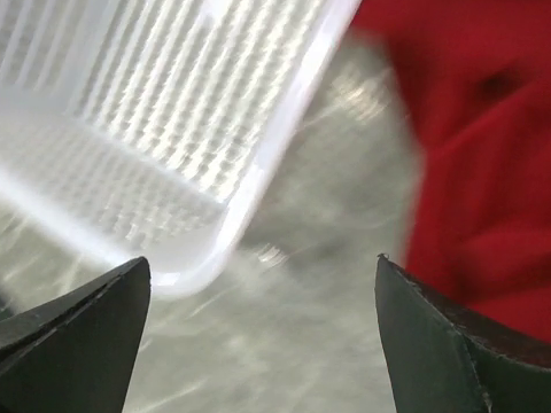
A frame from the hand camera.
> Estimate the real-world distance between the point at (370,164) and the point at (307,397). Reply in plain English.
The direct distance between the point at (370,164) and the point at (307,397) works out to 16.1 cm.
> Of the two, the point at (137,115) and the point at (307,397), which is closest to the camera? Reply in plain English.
Of the point at (137,115) and the point at (307,397), nearest the camera position is the point at (307,397).
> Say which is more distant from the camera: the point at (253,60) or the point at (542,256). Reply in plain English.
From the camera's viewpoint, the farther of the point at (253,60) and the point at (542,256) is the point at (253,60).
